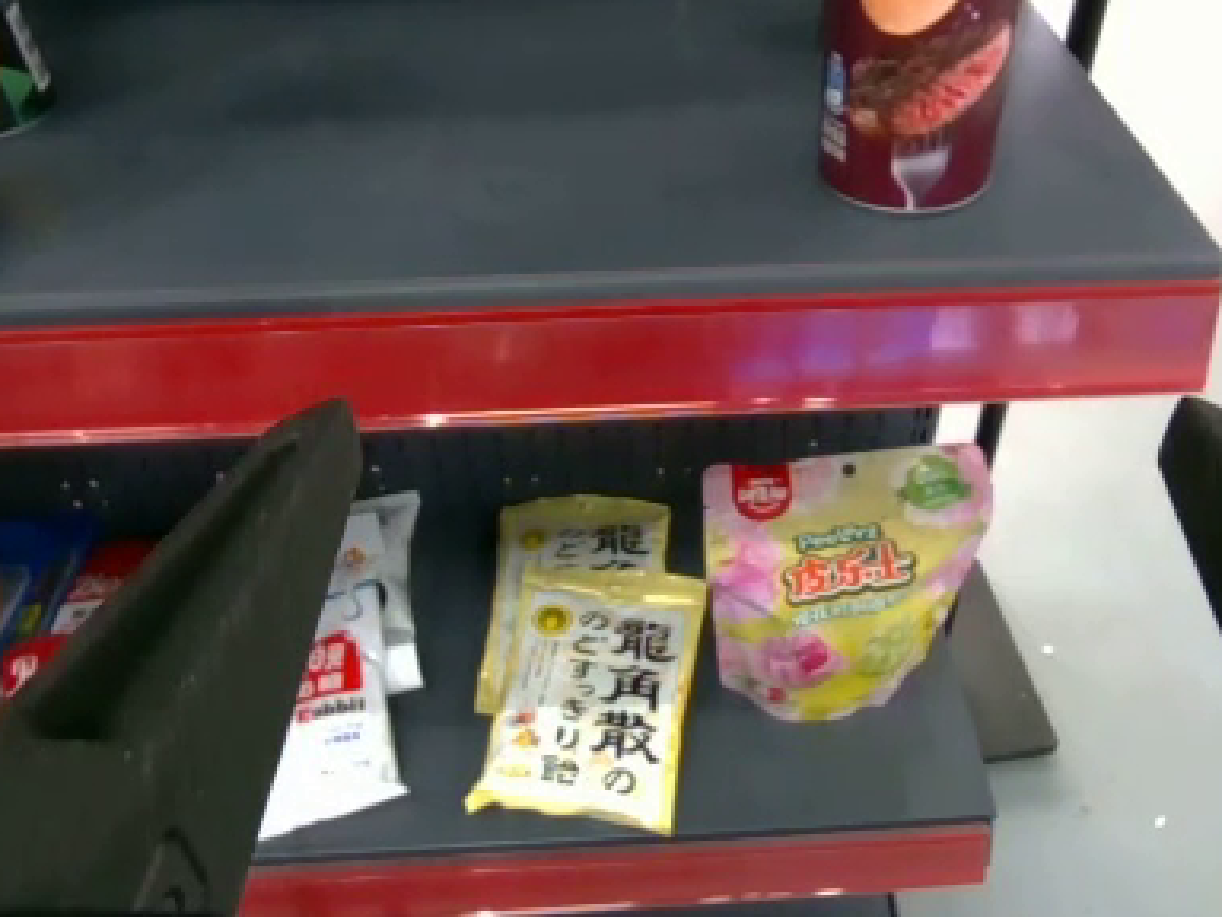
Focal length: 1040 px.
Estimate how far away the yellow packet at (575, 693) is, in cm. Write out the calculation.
True size ~ 12.5 cm
Opposite edges: (506, 683), (682, 710)
Size in the image = sqrt((682 - 506)**2 + (710 - 683)**2) = 178 px
Depth = focal length * true size / size in the image = 1040 * 12.5 / 178 = 73.0 cm
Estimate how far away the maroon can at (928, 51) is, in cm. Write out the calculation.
True size ~ 6.4 cm
Opposite edges: (824, 42), (1011, 59)
Size in the image = sqrt((1011 - 824)**2 + (59 - 42)**2) = 188 px
Depth = focal length * true size / size in the image = 1040 * 6.4 / 188 = 35.4 cm
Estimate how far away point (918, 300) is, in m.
0.356
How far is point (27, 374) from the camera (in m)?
0.346
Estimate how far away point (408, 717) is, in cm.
73.3
